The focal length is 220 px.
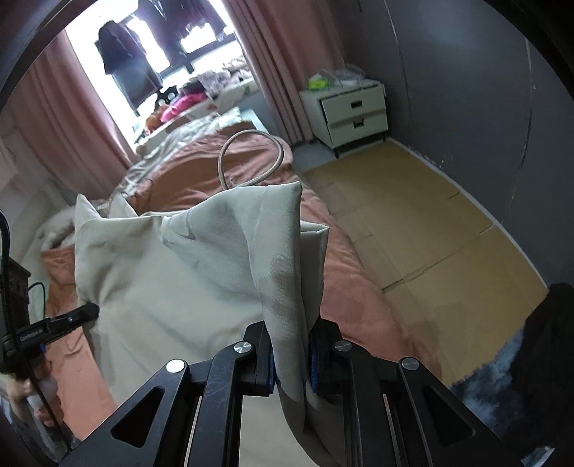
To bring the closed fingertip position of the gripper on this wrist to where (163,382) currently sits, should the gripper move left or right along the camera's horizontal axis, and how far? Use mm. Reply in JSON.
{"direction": "left", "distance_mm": 43}

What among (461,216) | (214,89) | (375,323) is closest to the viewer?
(375,323)

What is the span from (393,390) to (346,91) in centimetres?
133.7

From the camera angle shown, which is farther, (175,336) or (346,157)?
(346,157)

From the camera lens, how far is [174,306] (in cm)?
17.5

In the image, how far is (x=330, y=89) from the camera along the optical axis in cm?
103.3

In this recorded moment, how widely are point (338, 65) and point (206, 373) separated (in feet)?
5.698

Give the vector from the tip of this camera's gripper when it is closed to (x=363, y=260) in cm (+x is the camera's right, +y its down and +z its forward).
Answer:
(27.9, 1.5, 68.1)

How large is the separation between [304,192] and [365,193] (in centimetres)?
67.6

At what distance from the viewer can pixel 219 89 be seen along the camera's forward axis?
1231mm

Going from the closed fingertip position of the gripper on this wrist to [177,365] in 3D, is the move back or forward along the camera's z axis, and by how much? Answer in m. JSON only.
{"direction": "back", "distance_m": 0.066}

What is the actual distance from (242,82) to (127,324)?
1683 millimetres

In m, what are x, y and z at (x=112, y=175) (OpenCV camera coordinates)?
(-1.436, -0.586, 1.288)

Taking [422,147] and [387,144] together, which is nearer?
[422,147]

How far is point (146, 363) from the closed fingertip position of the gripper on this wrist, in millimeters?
151

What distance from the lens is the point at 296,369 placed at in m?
0.074

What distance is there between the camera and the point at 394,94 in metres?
0.956

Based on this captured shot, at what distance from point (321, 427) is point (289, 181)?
1.643 ft

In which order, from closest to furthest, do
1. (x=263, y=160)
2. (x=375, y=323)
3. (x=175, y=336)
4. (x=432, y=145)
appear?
(x=175, y=336) < (x=375, y=323) < (x=263, y=160) < (x=432, y=145)

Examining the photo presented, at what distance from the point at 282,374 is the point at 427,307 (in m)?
0.712

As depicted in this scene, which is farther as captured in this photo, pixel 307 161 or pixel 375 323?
pixel 307 161

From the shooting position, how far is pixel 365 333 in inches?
9.88

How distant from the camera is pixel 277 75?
3.705 ft

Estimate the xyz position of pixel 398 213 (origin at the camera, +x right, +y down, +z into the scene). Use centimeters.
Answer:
(47.8, -15.0, 88.5)

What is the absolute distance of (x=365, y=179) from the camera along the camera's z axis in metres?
1.096

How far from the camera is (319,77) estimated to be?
1054 millimetres

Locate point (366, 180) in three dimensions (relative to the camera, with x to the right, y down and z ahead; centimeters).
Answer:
(40.4, -35.6, 108.9)
